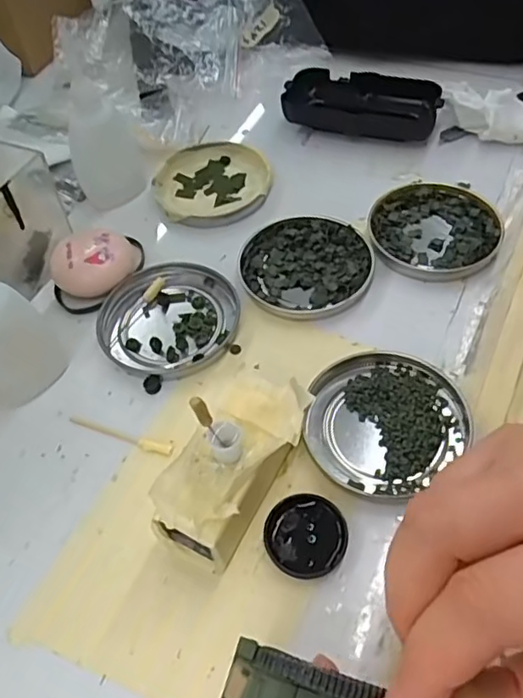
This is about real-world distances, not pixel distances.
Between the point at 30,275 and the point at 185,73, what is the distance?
0.221m

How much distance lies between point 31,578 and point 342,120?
34.9 centimetres

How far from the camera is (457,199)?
382 millimetres

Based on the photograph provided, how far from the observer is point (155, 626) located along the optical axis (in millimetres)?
249

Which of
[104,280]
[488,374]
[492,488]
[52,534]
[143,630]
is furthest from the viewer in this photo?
[104,280]

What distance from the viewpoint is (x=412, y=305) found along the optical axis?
34.3 centimetres

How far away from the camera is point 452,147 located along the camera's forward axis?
0.428 meters

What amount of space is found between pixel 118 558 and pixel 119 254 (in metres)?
0.177

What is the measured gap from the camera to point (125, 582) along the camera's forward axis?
260 millimetres

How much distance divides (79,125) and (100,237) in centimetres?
7.6

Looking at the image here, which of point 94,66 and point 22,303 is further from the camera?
point 94,66

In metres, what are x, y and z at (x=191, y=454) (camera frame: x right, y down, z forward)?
(-0.030, 0.045, 0.259)

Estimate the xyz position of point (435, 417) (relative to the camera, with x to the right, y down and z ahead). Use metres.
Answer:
(0.085, 0.033, 0.291)

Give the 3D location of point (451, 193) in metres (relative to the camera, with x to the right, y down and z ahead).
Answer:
(0.122, -0.100, 0.385)

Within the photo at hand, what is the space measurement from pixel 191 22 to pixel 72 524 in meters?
0.416

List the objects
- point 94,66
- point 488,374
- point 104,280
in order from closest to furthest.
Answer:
point 488,374 → point 104,280 → point 94,66

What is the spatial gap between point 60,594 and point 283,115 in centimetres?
34.6

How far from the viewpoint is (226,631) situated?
0.246 m

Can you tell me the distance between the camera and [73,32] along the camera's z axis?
53.7 cm

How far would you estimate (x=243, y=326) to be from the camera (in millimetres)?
340

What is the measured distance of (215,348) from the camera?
333mm

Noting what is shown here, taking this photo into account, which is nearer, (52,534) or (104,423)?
(52,534)

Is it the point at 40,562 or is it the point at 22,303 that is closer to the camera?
the point at 40,562
